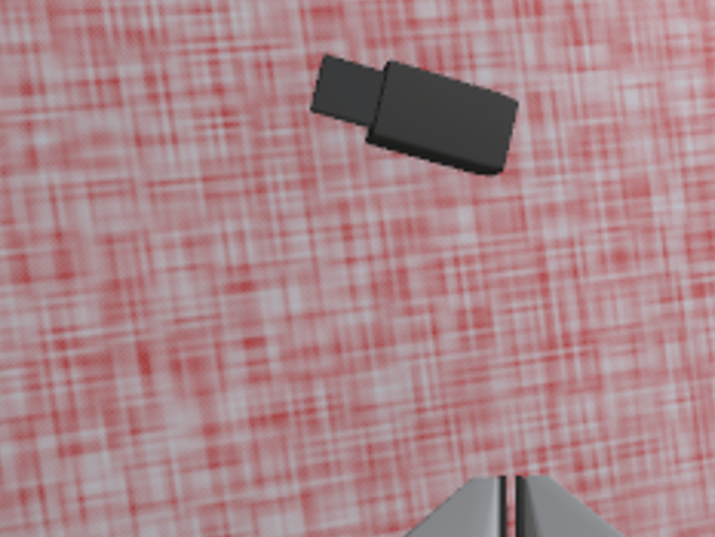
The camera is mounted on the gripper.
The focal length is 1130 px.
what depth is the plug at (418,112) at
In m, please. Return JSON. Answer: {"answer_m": 0.324}
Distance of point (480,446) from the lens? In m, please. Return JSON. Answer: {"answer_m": 0.334}
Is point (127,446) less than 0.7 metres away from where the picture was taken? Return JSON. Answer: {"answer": true}
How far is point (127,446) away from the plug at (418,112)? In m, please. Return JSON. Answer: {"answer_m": 0.123}
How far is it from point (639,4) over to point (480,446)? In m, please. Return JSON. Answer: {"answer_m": 0.145}
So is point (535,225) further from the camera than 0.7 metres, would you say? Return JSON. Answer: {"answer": false}
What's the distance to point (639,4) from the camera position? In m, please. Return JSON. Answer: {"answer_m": 0.351}
